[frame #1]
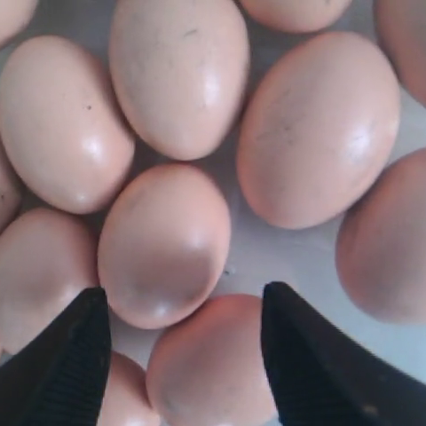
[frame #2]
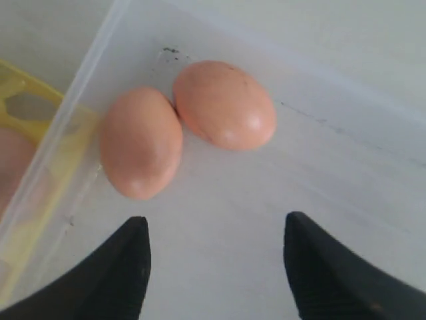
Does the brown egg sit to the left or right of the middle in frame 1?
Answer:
right
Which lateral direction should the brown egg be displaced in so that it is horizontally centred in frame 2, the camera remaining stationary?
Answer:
right
